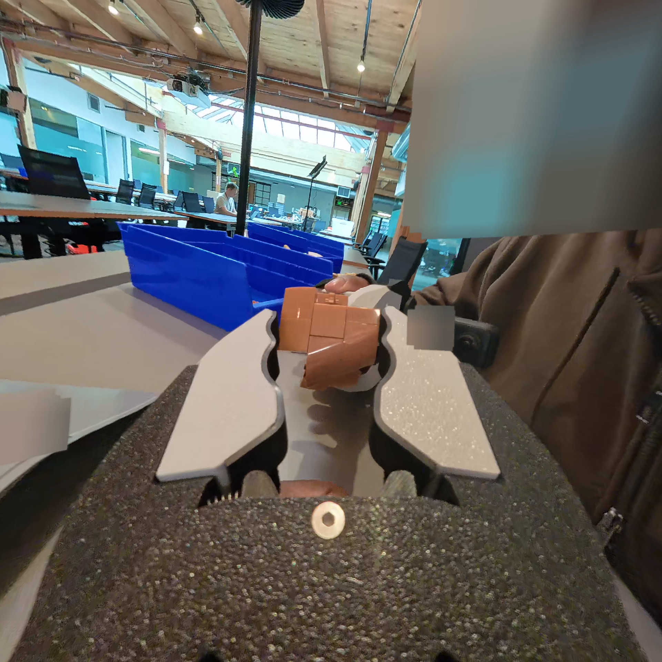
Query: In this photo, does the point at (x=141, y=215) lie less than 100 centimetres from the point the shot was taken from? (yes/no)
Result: no
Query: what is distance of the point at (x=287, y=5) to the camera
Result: 126.8 centimetres
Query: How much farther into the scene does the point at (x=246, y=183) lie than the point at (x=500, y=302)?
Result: 114.8 centimetres
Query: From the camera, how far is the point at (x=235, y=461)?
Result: 6.4 centimetres
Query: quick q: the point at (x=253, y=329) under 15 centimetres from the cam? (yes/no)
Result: yes
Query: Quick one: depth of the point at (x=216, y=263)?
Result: 34.8 centimetres
